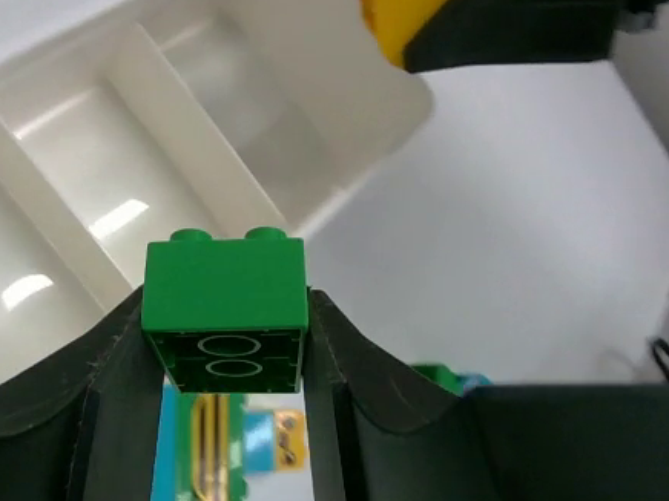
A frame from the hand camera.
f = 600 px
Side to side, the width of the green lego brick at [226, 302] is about 0.034 m.
